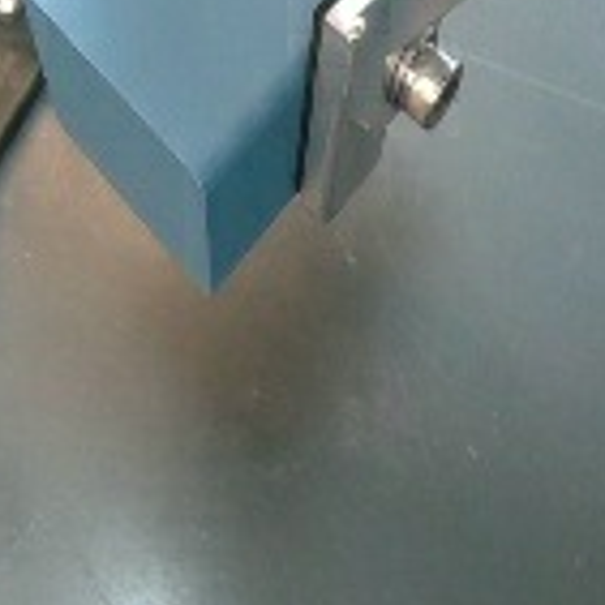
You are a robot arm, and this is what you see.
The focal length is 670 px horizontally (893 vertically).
At what distance from the camera does the spot at x=10, y=298 appear? Report lengths in cm.
=> Close to 19.6 cm.
need distance the spot at x=40, y=259 to the spot at x=332, y=504
Report lengths in cm.
=> Around 10.3 cm.
I want to know how far the spot at x=117, y=75 is from the camera. Report lengths in cm.
=> Roughly 10.8 cm from the viewpoint.
Can you estimate how far the spot at x=117, y=75 is from the spot at x=246, y=135? Report lengths in cm.
=> Close to 2.4 cm.
